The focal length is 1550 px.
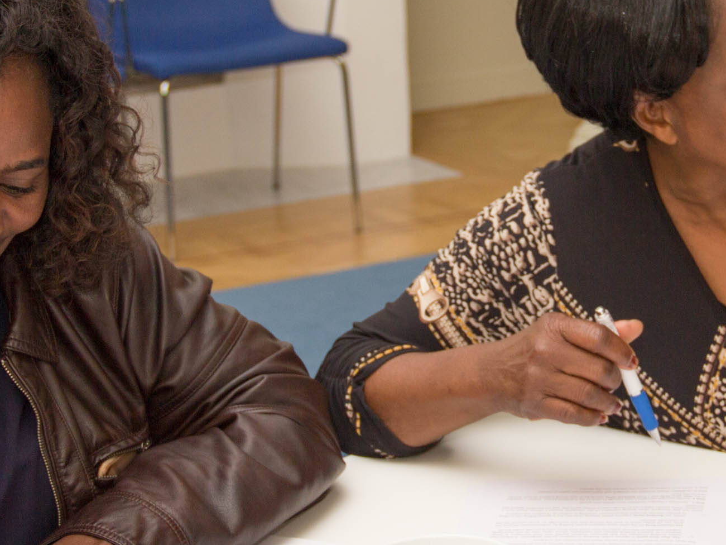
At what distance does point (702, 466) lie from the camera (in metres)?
1.36

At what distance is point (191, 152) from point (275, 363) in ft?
12.9

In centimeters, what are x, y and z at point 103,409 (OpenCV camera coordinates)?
(-24, 12, 144)

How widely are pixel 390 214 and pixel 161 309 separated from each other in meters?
3.28

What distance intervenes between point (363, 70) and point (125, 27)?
1.25 m

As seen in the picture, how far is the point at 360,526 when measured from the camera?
1.34m

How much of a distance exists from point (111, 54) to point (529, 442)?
54cm

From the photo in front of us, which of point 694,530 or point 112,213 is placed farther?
point 112,213

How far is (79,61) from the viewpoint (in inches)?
54.7

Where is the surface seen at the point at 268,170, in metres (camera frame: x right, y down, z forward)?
(-0.33, -0.36, 5.44)

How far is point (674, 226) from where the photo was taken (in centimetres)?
155

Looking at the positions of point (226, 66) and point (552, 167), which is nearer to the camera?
point (552, 167)

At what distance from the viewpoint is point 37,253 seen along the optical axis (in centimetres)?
144

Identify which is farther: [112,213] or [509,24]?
[509,24]

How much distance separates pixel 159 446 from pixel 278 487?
139mm

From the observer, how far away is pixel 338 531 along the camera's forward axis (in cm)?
133

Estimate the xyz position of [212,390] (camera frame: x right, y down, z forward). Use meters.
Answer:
(-0.14, 0.11, 1.47)

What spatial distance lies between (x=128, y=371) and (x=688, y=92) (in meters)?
0.60

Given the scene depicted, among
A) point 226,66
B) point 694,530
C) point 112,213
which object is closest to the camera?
point 694,530

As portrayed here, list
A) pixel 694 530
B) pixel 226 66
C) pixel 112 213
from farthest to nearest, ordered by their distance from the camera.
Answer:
pixel 226 66 → pixel 112 213 → pixel 694 530

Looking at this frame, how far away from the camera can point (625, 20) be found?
148cm

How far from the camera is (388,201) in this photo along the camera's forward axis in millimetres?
4907

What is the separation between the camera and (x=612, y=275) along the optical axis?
1548 mm
